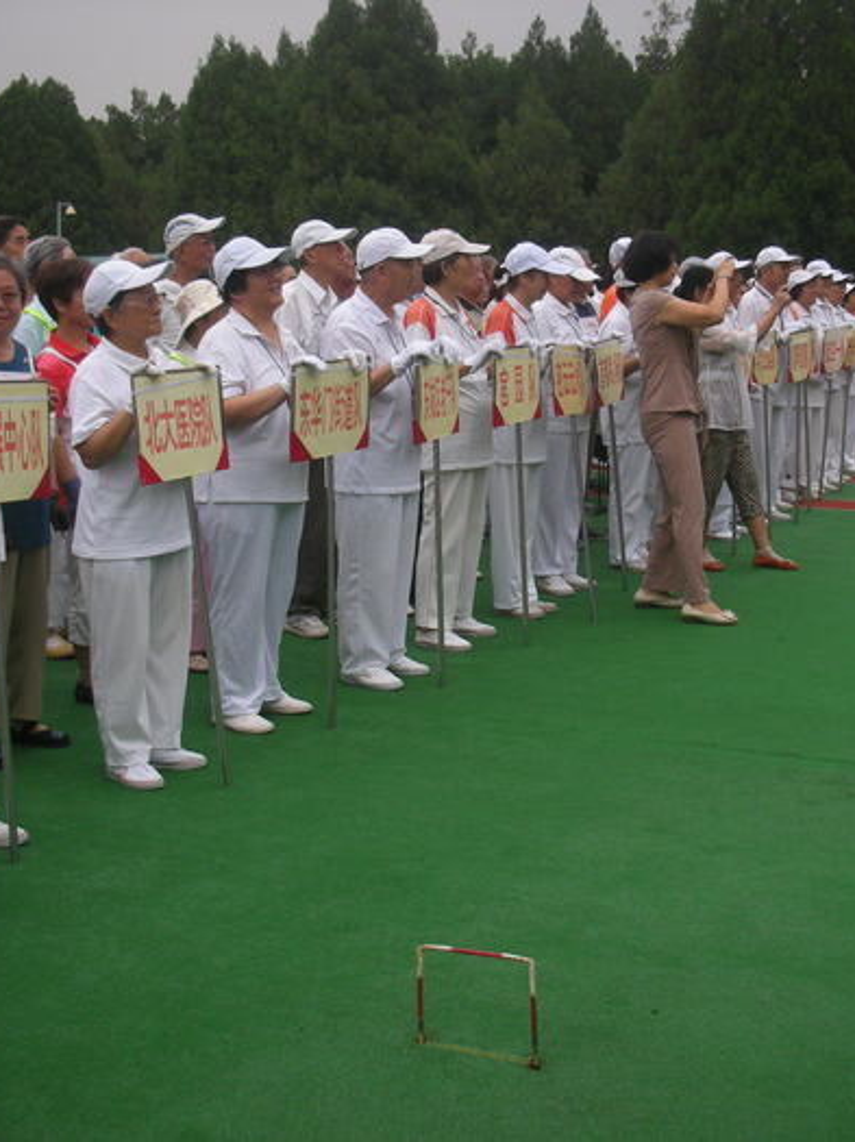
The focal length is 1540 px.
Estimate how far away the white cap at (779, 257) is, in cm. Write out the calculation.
Edge pixels: (754, 263), (799, 256)
True size: about 29.1 cm
Apparent size = sqrt((799 - 754)^2 + (263 - 256)^2) = 46 px
Depth = focal length * true size / apparent size = 1540 * 29.1 / 46 = 974.2 cm
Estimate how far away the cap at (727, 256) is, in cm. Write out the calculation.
Edge pixels: (706, 259), (752, 261)
True size: about 27.1 cm
Apparent size = sqrt((752 - 706)^2 + (261 - 259)^2) = 46 px
Depth = focal length * true size / apparent size = 1540 * 27.1 / 46 = 907.3 cm
